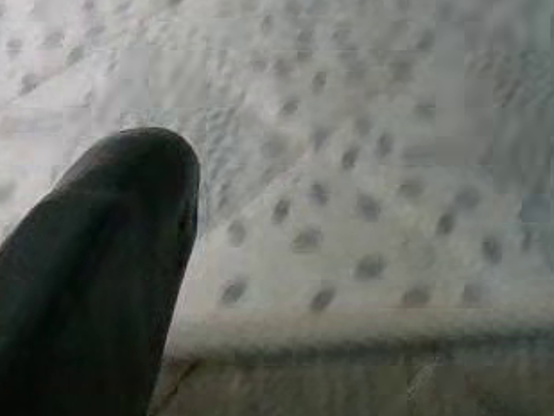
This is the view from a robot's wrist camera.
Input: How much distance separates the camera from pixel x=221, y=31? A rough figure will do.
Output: 30 cm.
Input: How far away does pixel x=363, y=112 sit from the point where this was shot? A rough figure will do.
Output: 26 cm.
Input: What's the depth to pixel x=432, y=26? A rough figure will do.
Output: 28 cm.
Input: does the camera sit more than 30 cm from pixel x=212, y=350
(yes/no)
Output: No.
